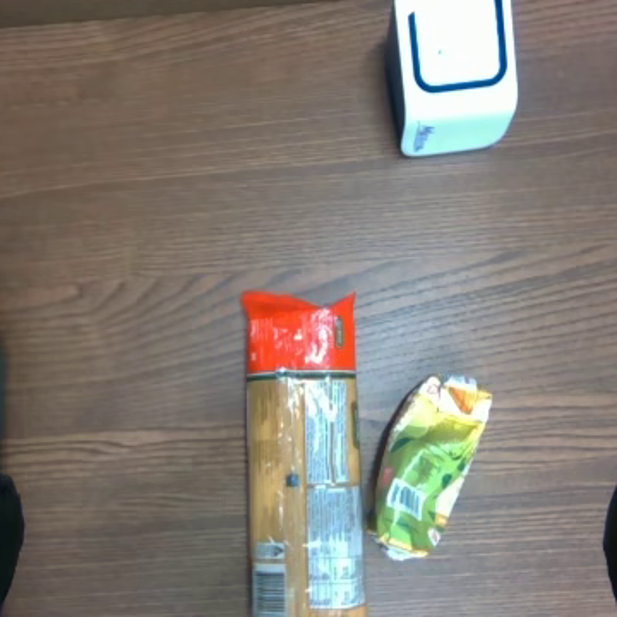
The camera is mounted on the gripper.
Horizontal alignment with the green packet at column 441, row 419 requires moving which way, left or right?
right
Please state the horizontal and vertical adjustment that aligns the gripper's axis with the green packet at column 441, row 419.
0.100 meters right, 0.178 meters down
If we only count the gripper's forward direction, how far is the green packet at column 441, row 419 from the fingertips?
approximately 0.260 meters
